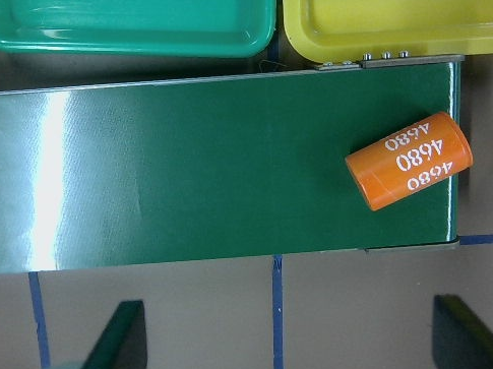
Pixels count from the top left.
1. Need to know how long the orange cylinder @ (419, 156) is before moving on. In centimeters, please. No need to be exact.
roughly 9cm
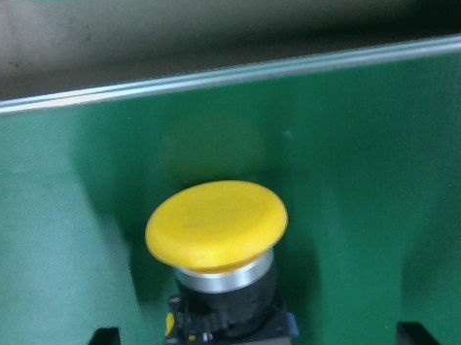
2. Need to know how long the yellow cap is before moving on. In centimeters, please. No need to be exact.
roughly 4cm
